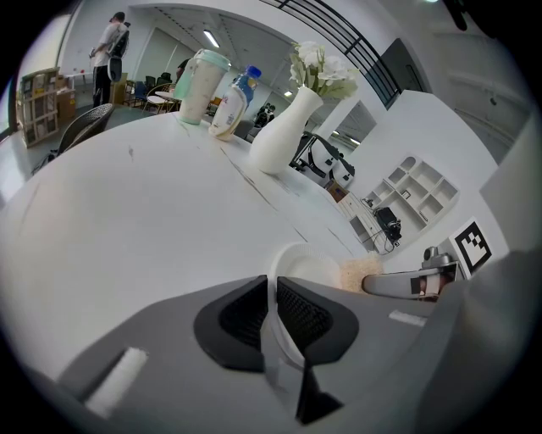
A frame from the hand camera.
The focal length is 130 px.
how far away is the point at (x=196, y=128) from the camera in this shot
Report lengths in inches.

Roughly 10.4 in from the viewpoint.

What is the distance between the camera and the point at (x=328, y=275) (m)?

Roughly 0.166 m from the viewpoint.

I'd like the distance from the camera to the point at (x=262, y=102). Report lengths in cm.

Maybe 413.5 cm.

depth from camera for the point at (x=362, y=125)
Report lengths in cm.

279.7 cm from the camera.

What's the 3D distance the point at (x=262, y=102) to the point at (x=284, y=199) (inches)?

Around 232.4 in.

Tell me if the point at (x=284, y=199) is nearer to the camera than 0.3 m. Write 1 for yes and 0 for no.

1

